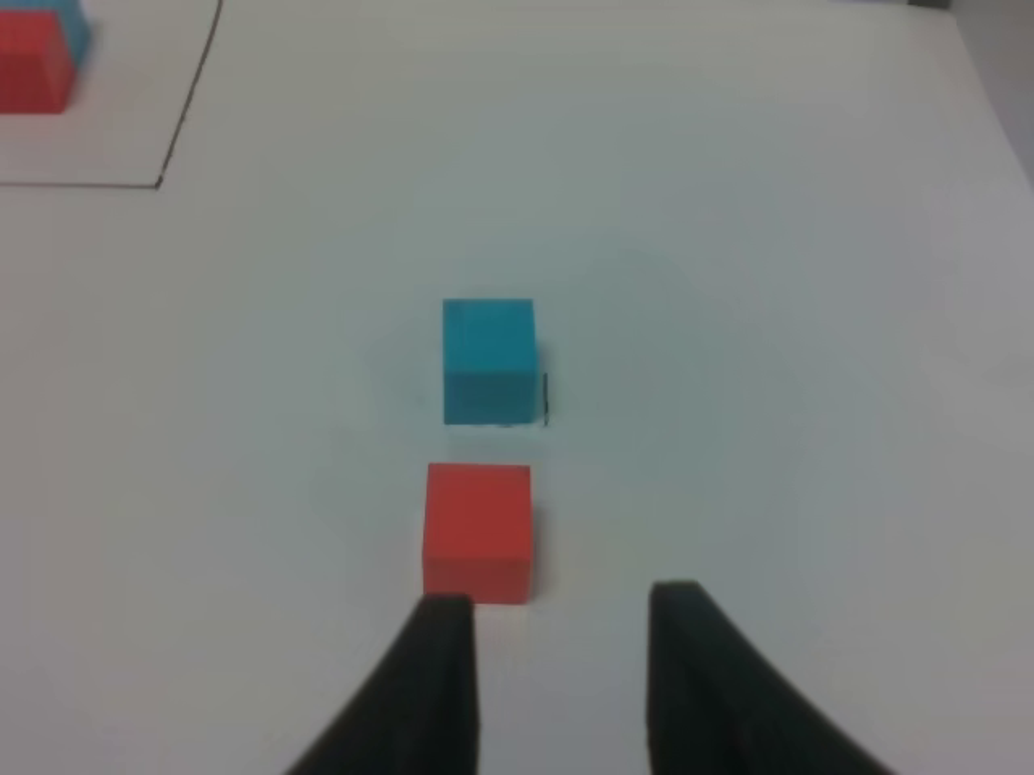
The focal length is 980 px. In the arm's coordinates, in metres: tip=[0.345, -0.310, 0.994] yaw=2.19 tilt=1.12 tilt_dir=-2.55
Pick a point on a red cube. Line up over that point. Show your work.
Red cube: at (479, 528)
Spot straight below the gripper: below the image
Offset right in the image: about 0.001 m
Offset up in the image: about 0.146 m
Image right, in the arm's axes = (cos(yaw), sin(yaw)) = (cos(2.19), sin(2.19)) = (-0.580, 0.814)
Image up, in the arm's axes = (-sin(yaw), cos(yaw)) = (-0.814, -0.580)
Move = offset right * image right + offset up * image up = 0.001 * (-0.580, 0.814) + 0.146 * (-0.814, -0.580) = (-0.119, -0.084) m
Target = tip + move = (0.345, -0.310) + (-0.119, -0.084) = (0.226, -0.394) m
Length of the move = sqrt((-0.119)^2 + (-0.084)^2) = 0.146 m
Lined up already (within 0.02 m)? 0.146 >= 0.02, so no
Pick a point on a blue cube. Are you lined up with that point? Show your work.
Blue cube: at (487, 359)
Spot straight below the gripper: below the image
Offset right in the image: about 0.003 m
Offset up in the image: about 0.227 m
Image right, in the arm's axes = (cos(yaw), sin(yaw)) = (cos(2.19), sin(2.19)) = (-0.580, 0.814)
Image up, in the arm's axes = (-sin(yaw), cos(yaw)) = (-0.814, -0.580)
Move = offset right * image right + offset up * image up = 0.003 * (-0.580, 0.814) + 0.227 * (-0.814, -0.580) = (-0.187, -0.129) m
Target = tip + move = (0.345, -0.310) + (-0.187, -0.129) = (0.158, -0.439) m
Length of the move = sqrt((-0.187)^2 + (-0.129)^2) = 0.227 m
Lined up (within 0.02 m)? 0.227 >= 0.02, so no
